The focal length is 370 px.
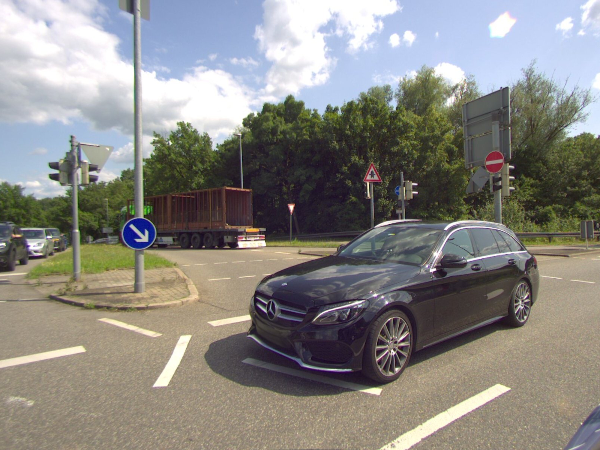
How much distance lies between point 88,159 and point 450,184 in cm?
2640

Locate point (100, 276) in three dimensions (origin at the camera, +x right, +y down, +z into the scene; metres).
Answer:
(-5.48, 1.36, 10.45)

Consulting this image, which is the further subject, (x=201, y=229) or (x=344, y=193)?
(x=344, y=193)

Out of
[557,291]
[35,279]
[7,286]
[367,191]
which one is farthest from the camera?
[367,191]

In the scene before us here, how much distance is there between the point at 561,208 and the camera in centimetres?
3388

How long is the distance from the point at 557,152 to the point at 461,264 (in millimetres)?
49744

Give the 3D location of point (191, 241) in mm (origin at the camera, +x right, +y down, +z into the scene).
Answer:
(-7475, 1111, 25925)

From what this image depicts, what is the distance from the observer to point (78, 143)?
30.2ft

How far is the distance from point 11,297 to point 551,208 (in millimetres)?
39090

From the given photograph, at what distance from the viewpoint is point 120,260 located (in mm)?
12531

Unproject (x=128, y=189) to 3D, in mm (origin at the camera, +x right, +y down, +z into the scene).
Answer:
(-28020, -5537, 61911)

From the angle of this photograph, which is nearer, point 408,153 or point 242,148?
point 408,153

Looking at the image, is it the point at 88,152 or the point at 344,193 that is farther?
the point at 344,193

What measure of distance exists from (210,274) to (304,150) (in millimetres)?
22456

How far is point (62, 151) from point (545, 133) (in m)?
46.1

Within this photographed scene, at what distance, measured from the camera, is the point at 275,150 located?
31.3 meters

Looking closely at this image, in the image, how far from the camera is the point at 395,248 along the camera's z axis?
5.79 m

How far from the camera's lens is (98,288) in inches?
336

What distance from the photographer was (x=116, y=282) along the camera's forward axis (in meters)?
9.11

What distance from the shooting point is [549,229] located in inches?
1105

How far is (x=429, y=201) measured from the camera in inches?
1271

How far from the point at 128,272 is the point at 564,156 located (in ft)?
136

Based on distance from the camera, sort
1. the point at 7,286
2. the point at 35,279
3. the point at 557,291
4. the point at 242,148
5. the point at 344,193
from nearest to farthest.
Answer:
the point at 557,291 → the point at 7,286 → the point at 35,279 → the point at 242,148 → the point at 344,193
